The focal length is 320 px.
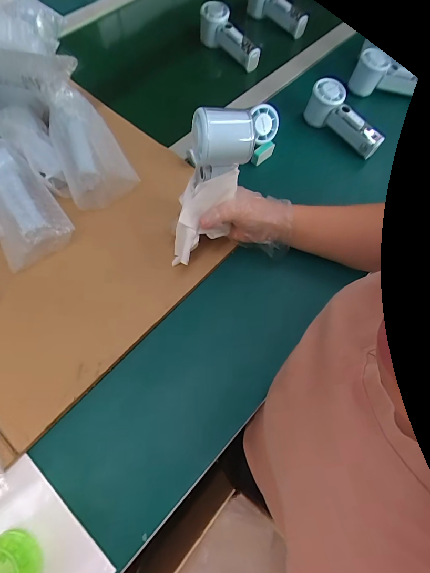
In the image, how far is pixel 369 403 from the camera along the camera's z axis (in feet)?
0.749

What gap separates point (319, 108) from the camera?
1.830ft

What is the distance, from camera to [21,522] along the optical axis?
1.125 feet

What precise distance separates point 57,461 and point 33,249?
26.2cm

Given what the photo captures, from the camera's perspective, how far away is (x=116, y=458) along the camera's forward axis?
0.377 metres

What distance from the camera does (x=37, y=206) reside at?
42.5 cm

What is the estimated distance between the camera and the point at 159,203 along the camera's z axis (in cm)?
49.9

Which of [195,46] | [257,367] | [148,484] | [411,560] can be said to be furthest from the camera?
[195,46]

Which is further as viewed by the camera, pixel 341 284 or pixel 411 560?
pixel 341 284

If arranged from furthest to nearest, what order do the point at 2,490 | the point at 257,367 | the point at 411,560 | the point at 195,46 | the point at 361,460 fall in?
the point at 195,46 > the point at 257,367 > the point at 2,490 > the point at 361,460 > the point at 411,560

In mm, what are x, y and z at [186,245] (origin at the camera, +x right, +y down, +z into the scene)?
(-37, -52, 403)

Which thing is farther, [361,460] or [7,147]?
[7,147]

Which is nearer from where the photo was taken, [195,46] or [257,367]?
[257,367]

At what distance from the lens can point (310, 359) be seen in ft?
0.968

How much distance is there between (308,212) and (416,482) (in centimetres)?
32.9

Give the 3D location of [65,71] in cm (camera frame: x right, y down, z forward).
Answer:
(-22.6, -32.6, 47.9)

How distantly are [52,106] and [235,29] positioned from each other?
0.417 meters

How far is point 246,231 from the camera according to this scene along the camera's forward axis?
424mm

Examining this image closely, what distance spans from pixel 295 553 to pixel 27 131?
23.90 inches

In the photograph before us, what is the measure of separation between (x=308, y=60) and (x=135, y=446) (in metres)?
0.807

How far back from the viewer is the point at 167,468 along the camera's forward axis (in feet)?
1.237

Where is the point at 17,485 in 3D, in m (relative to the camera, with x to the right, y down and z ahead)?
(-0.221, 0.222, 0.353)

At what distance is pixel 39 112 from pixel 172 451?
54.0 centimetres
